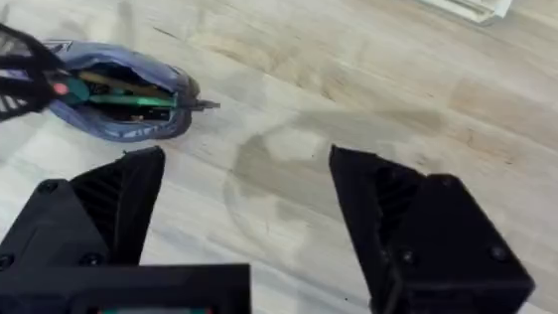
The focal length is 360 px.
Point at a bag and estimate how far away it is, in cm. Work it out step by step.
Position in the image: (126, 122)
Endpoints: (122, 142), (134, 50)
Apparent size = √((134 - 122)² + (142 - 50)²) = 93 px
Physical size ≈ 10.2 cm
Distance = focal length · physical size / apparent size = 360 · 10.2 / 93 = 39.5 cm
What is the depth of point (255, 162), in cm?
46.3
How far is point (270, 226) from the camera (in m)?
0.462
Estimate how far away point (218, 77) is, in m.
0.465
